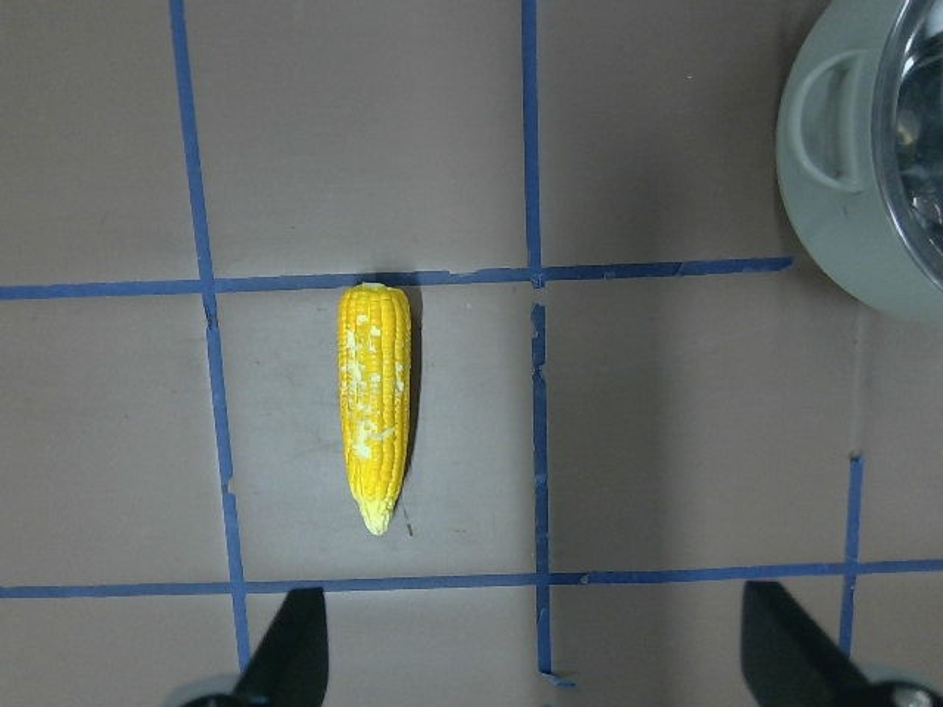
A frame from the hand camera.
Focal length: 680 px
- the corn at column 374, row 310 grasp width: 46 millimetres
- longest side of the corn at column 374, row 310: 182 millimetres
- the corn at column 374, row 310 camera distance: 451 millimetres
